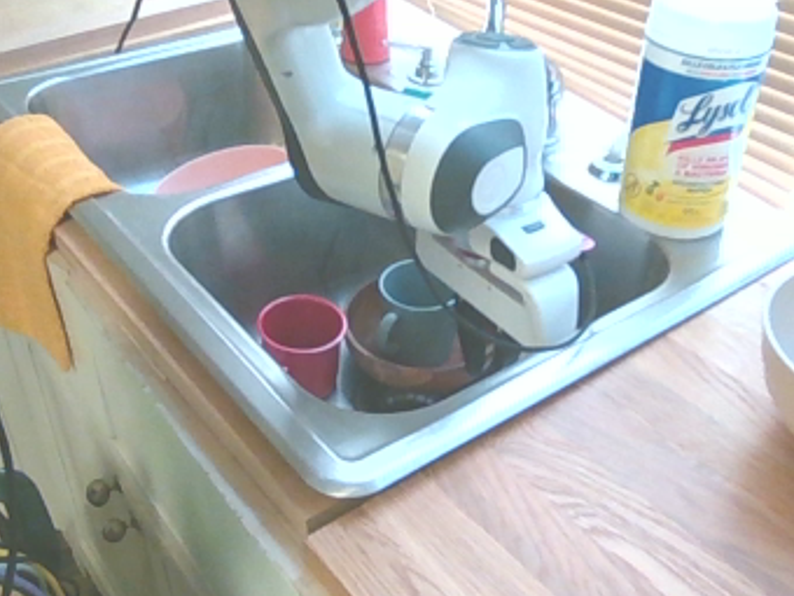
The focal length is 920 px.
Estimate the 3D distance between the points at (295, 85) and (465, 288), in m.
0.280
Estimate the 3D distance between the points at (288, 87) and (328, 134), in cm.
5.5
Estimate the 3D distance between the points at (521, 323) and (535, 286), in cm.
5.0
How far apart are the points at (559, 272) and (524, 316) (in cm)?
5.0
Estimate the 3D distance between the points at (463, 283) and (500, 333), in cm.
5.7
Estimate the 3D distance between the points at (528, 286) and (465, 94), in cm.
16.7
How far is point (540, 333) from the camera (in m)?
0.759
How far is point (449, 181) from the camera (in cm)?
64.7
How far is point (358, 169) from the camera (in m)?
0.683
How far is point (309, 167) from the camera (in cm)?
71.1
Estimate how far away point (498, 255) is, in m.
0.754
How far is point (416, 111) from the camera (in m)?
0.672
